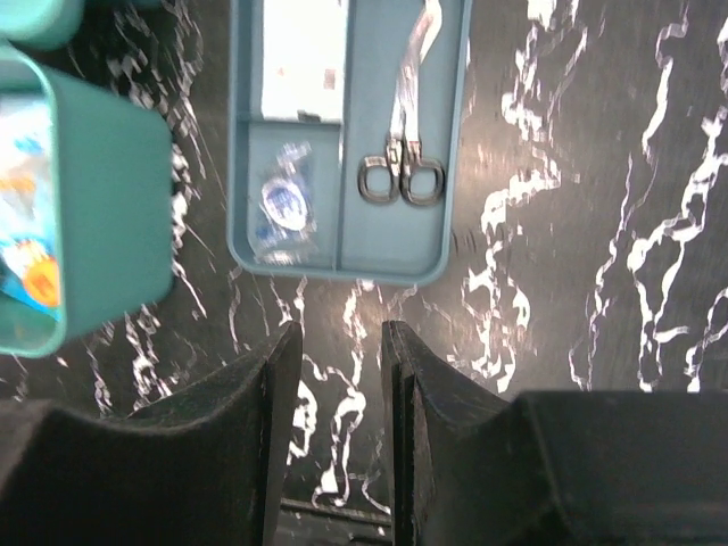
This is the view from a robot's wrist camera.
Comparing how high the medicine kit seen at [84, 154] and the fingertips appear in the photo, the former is higher.
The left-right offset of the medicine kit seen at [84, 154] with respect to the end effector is 14 cm to the left.
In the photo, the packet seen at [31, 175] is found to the left of the gripper.
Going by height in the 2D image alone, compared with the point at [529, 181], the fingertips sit lower.
